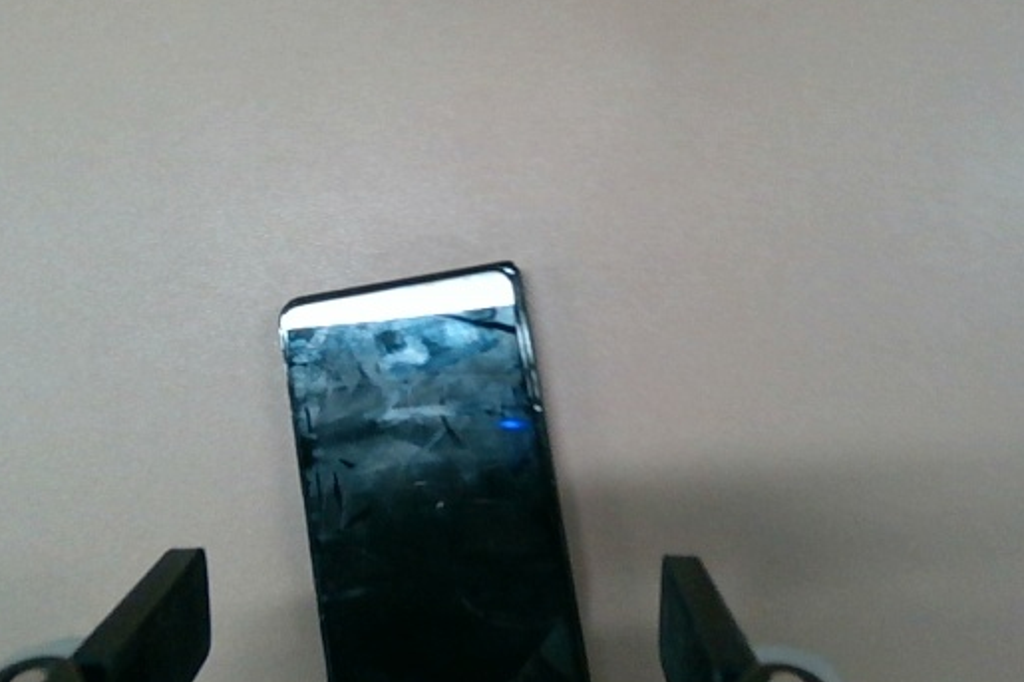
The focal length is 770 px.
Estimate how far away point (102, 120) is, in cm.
24.2
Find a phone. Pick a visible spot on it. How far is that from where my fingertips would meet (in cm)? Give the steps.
Where the fingertips would meet: pixel (441, 573), depth ~ 16.4 cm
Phone: pixel (444, 589), depth ~ 21.0 cm
Forward = object depth - fingertip depth = 21.0 - 16.4 = 4.6 cm
Right of the fingertips ~ -0.2 cm
Down from the fingertips ~ 2.1 cm
Straight-line distance = sqrt(forward**2 + right**2 + down**2) = sqrt(4.6**2 + (-0.2)**2 + 2.1**2) = 5.1 cm
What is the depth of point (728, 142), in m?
0.236
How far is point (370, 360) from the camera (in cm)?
21.6
